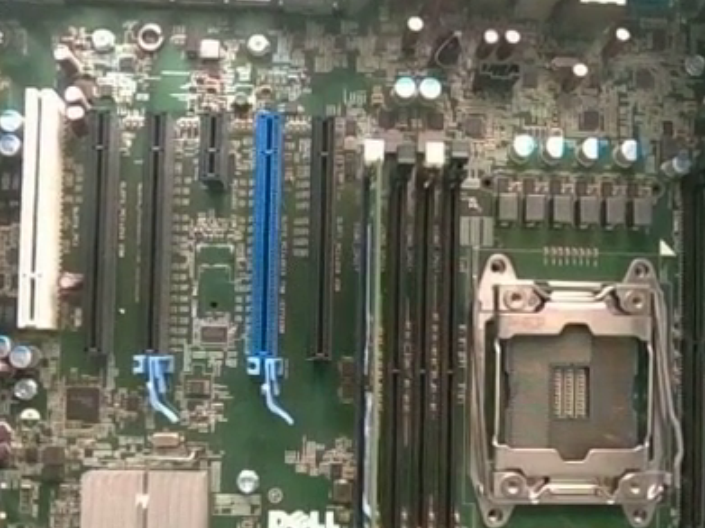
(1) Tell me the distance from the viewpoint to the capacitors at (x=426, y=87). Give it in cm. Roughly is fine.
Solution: 27
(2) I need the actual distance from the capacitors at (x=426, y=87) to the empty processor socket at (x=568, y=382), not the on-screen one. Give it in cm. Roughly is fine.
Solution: 12
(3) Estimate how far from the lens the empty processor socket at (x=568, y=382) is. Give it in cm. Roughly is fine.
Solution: 27
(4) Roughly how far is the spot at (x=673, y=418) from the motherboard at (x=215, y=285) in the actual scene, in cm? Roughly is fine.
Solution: 18
